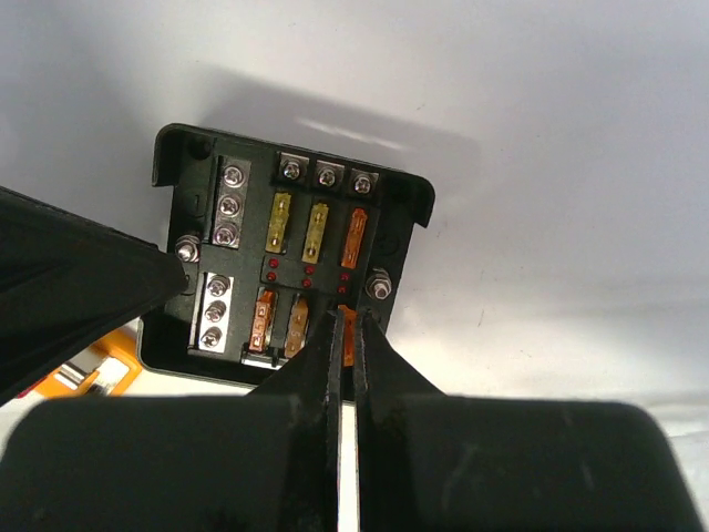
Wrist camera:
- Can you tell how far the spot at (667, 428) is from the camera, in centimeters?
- ~21.0 centimeters
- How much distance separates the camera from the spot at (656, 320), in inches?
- ~7.6 inches
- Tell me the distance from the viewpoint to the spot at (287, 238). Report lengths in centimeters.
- ~14.7 centimeters
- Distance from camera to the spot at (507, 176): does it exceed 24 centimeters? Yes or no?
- No
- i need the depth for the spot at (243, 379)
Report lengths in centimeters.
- ~15.8 centimeters
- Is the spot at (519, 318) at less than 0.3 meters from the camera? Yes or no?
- Yes
